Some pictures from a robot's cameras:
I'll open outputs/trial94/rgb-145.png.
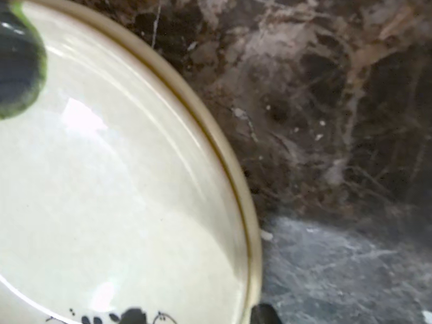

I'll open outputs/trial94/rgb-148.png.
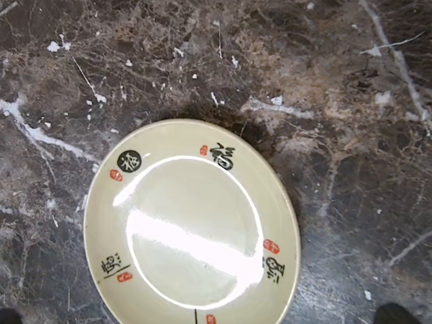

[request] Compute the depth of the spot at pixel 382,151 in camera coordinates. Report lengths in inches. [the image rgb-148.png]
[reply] ~8.7 inches
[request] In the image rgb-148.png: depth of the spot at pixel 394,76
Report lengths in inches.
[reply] ~8.4 inches
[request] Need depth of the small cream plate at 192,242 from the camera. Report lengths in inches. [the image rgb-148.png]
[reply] ~10.1 inches
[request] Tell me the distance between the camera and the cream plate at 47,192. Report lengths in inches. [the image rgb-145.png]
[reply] ~5.5 inches
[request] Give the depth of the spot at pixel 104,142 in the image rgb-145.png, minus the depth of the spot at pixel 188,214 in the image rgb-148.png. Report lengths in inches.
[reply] -5.3 inches
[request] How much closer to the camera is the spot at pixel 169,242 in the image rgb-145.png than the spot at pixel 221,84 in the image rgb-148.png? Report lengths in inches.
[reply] 4.3 inches
